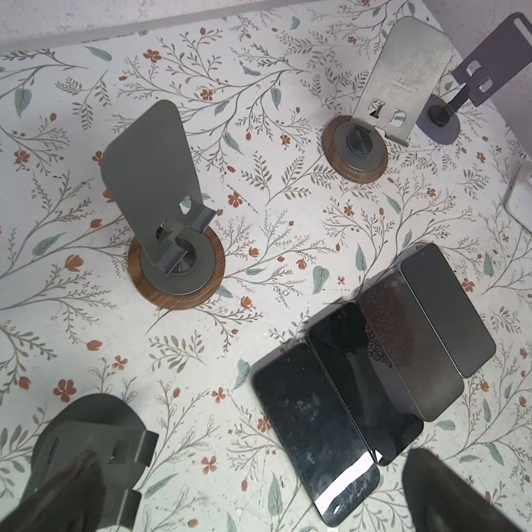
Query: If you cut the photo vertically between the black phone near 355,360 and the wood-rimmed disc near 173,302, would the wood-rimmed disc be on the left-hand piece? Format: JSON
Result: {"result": "yes"}
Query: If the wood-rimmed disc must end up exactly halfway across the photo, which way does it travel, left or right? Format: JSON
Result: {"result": "right"}
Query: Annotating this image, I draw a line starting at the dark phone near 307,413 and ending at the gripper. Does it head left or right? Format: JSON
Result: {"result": "left"}
